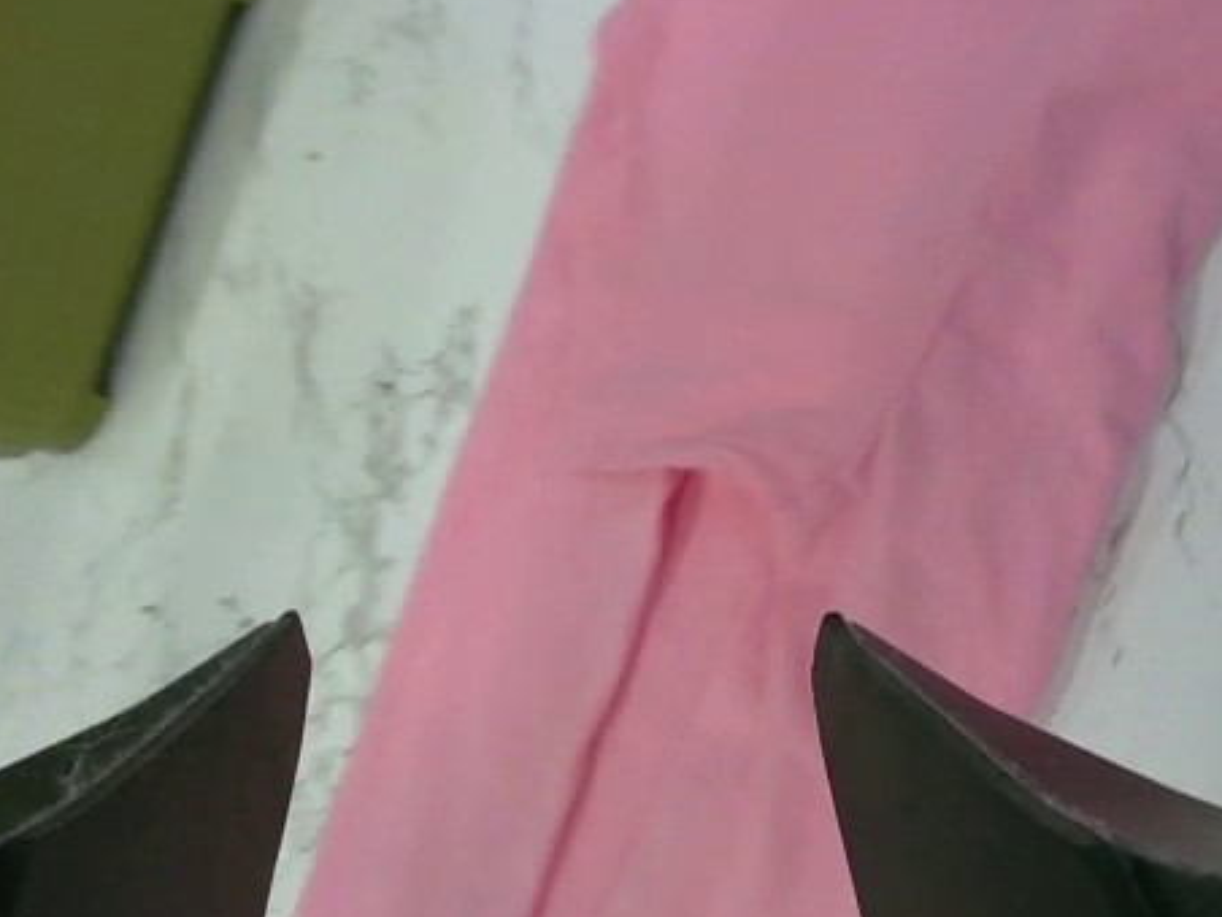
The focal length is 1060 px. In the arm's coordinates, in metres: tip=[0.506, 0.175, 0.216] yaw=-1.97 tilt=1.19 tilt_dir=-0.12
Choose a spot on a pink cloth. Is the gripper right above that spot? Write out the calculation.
Pink cloth: pixel (915, 147)
Where the gripper would land: (951, 699)
Error right in the image ≈ 0.006 m (as if seen from straight overhead; perspective puts the point's pixel left of the landing spot)
Error up in the image ≈ 0.178 m
Image right, in the arm's axes = (cos(yaw), sin(yaw)) = (cos(-1.97), sin(-1.97)) = (-0.389, -0.921)
Image up, in the arm's axes = (-sin(yaw), cos(yaw)) = (0.921, -0.389)
Move = error right × image right + error up × image up = 0.006 × (-0.389, -0.921) + 0.178 × (0.921, -0.389) = (0.162, -0.075) m
Goal = tip + move = (0.506, 0.175) + (0.162, -0.075) = (0.668, 0.100) m
Length of the move = √(0.162² + (-0.075)²) = 0.179 m
Lined up (within 0.02 m)? 0.179 ≥ 0.02, so no
